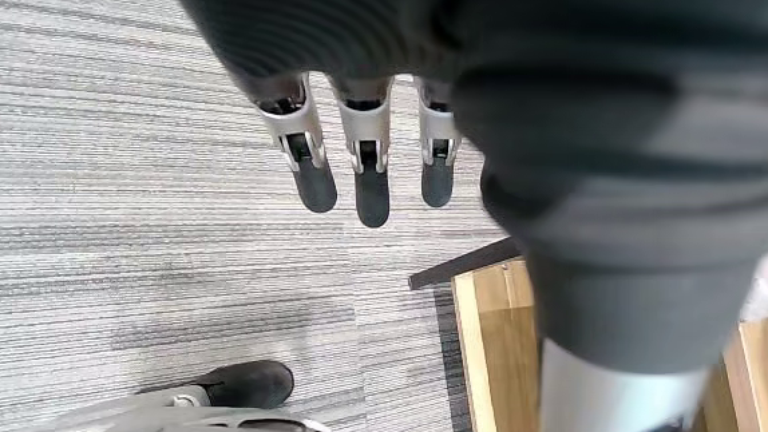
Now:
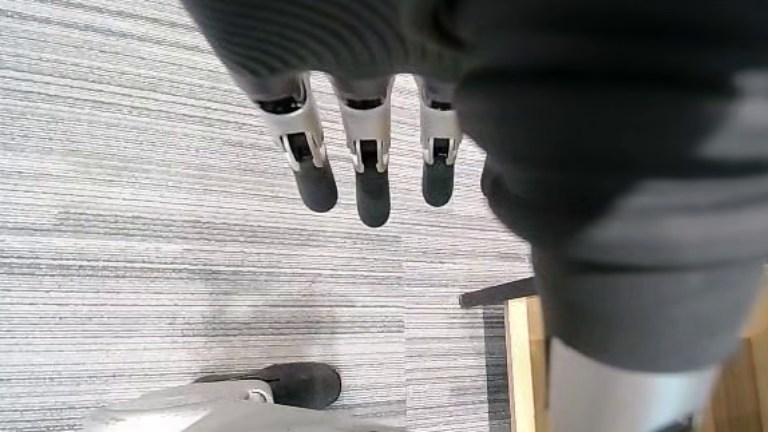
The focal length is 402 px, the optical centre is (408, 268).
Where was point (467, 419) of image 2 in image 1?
[426, 397]
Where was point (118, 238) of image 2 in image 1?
[26, 252]
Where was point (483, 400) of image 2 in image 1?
[441, 377]
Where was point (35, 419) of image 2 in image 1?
out of view
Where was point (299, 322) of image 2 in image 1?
[241, 322]
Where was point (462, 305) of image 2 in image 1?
[411, 286]
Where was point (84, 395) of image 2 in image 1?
[9, 424]
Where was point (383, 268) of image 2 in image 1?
[327, 257]
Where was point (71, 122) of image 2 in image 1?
out of view
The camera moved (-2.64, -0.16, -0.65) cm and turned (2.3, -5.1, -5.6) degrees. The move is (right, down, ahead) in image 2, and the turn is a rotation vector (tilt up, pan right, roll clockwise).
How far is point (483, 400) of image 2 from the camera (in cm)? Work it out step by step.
Same point in image 1: (441, 377)
Lens distortion: small
Without the rotation = (441, 377) rotated by (-2.3, 5.1, 5.6) degrees = (466, 400)
Disparity in x = 466 - 483 = -17 px
Pixels from centre = 466 - 408 = 58 px
Depth = (focal length * move right - pixels from centre * move ahead) / disparity = (402 * (-2.64) - 58 * (-0.65)) / (-17) = (-1061.28 - (-37.7)) / (-17) = -1023.58 / (-17) = 60.2 cm
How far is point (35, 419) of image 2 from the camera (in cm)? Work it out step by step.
Same point in image 1: out of view, so can't triangulate
Depth ≈ 41.5 cm
